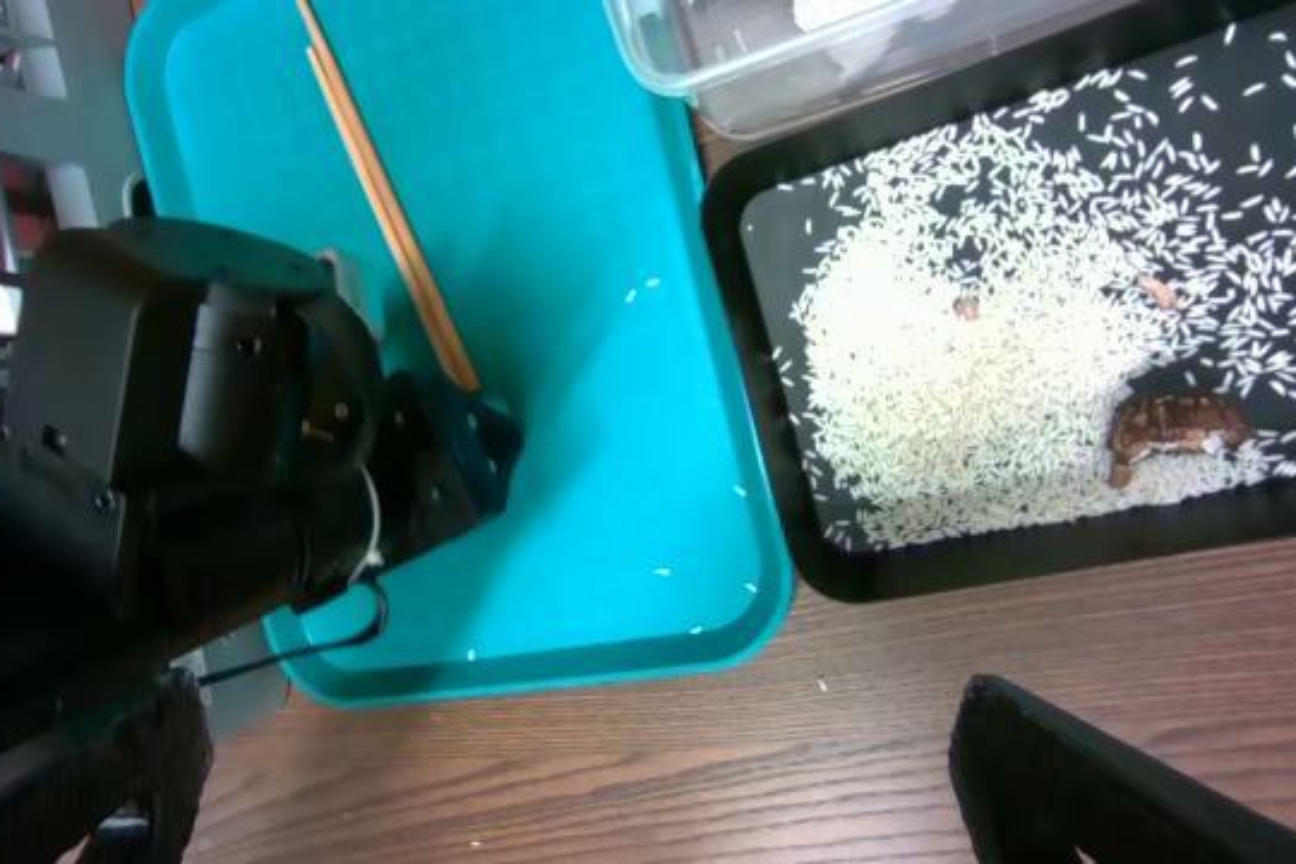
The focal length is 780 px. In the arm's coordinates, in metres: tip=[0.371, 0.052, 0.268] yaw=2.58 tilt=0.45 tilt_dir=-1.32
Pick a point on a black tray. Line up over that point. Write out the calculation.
Black tray: at (1280, 507)
Going straight down, the gripper lands at: (775, 438)
Offset right in the image ≈ 0.179 m
Offset up in the image ≈ -0.015 m
Image right, in the arm's axes = (cos(yaw), sin(yaw)) = (cos(2.58), sin(2.58)) = (-0.846, 0.533)
Image up, in the arm's axes = (-sin(yaw), cos(yaw)) = (-0.533, -0.846)
Move = offset right * image right + offset up * image up = 0.179 * (-0.846, 0.533) + (-0.015) * (-0.533, -0.846) = (-0.143, 0.108) m
New position = tip + move = (0.371, 0.052) + (-0.143, 0.108) = (0.228, 0.160) m
Length of the move = sqrt((-0.143)^2 + 0.108^2) = 0.179 m
Lined up already (within 0.02 m)? 0.179 >= 0.02, so no
